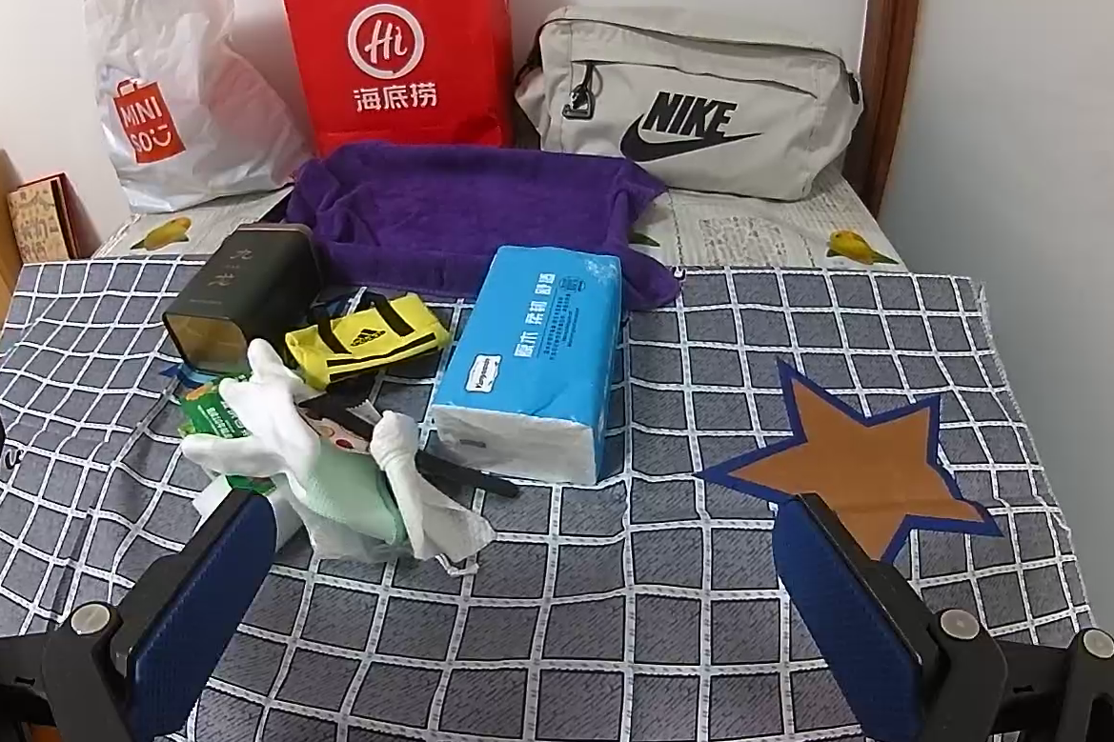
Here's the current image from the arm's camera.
- Next, the distance between the blue tissue pack at (x=520, y=402) and the orange star at (x=881, y=475). (in mm)
- 228 mm
- I'm wondering whether the blue tissue pack at (x=520, y=402) is less wide than 70 mm. Reply YES or NO.
- NO
- Can you see whether the purple cloth at (x=394, y=217) or the blue tissue pack at (x=520, y=402) is farther from the camera?
- the purple cloth
- For this image, determine the depth of the orange star at (x=881, y=475). (in mm)
- 306 mm
